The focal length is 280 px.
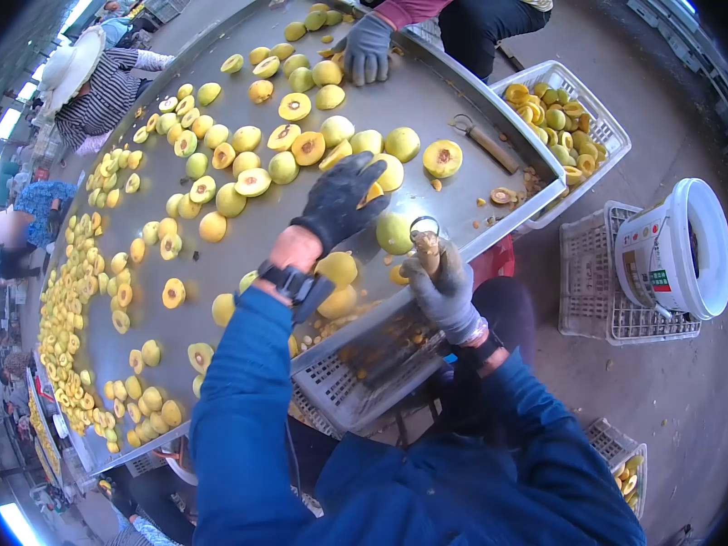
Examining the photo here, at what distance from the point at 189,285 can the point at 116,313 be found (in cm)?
31.3

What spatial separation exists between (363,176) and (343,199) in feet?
0.149

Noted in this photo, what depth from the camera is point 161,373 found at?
0.544 metres

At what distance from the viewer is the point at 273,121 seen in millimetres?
530

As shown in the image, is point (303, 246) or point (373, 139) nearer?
point (303, 246)

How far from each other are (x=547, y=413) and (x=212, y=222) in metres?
0.650

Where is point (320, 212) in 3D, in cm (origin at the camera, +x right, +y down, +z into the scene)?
(-5.2, -7.2, 32.9)

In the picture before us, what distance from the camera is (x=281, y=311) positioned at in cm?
30.9

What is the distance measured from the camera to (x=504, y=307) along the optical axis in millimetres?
398

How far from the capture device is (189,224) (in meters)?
0.551

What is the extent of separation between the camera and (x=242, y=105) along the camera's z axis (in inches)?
22.07

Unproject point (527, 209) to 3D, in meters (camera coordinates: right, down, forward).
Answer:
(0.239, -0.095, 0.355)

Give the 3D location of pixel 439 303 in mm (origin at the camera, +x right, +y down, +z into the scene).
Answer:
(86, 34, 313)

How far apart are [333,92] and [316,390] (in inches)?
25.00

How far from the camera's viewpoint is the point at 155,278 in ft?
1.860

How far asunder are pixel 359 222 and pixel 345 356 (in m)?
0.576

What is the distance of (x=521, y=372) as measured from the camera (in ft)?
1.021

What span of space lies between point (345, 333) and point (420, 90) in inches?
21.17

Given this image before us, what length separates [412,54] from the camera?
1.517ft
